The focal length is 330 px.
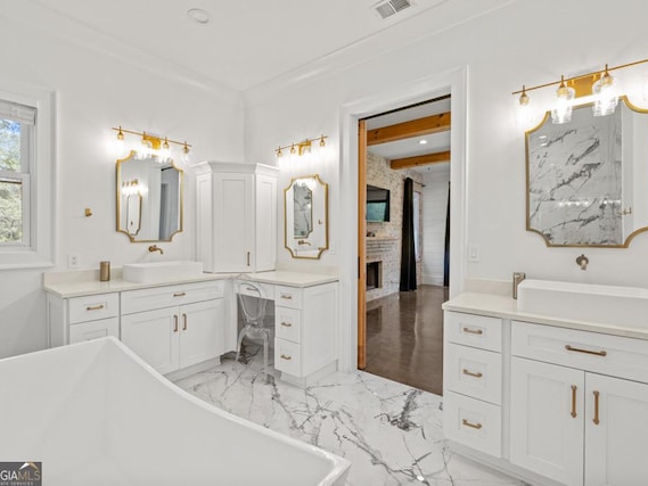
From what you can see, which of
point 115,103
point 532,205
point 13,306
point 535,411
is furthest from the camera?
point 115,103

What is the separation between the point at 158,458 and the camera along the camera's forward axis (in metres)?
1.40

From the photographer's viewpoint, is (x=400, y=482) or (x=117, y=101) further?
(x=117, y=101)

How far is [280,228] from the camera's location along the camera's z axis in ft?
11.6

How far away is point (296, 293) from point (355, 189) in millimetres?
1081

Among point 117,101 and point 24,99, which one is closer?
point 24,99

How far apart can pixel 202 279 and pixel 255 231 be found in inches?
27.9

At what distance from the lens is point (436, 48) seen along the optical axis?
2.47 meters

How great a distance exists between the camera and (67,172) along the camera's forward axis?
271cm

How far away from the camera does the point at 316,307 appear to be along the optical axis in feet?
9.26

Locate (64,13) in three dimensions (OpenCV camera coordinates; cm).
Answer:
(-192, -171, 253)

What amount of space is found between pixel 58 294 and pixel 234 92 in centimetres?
265

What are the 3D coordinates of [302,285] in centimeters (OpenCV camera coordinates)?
(-17, 34, 267)

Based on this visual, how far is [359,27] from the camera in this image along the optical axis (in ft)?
8.56

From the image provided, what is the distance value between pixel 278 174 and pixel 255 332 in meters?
1.65

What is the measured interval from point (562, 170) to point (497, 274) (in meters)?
0.74

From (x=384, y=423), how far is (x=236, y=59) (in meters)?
3.29

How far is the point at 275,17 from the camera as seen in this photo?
2511 mm

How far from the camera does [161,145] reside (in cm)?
326

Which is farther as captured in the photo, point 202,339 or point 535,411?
point 202,339

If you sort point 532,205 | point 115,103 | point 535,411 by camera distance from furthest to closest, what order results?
point 115,103 → point 532,205 → point 535,411

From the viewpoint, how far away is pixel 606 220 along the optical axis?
183 centimetres

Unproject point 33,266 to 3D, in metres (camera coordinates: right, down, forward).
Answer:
(-2.14, 0.18, 2.52)
